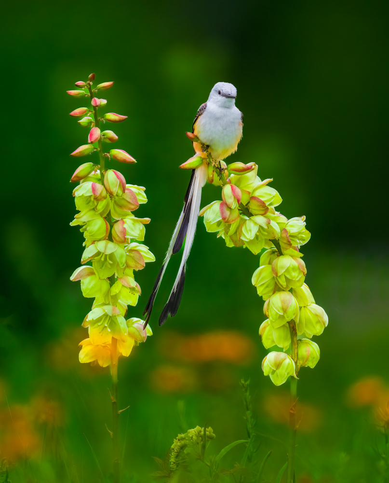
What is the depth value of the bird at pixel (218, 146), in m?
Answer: 1.14 metres.
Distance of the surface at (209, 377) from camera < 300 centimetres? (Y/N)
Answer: Y.
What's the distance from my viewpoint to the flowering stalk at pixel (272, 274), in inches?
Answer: 37 inches.
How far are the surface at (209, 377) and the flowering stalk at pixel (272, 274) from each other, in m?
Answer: 0.69 metres.
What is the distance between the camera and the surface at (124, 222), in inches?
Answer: 37 inches.
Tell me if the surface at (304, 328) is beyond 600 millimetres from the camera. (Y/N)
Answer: Y.
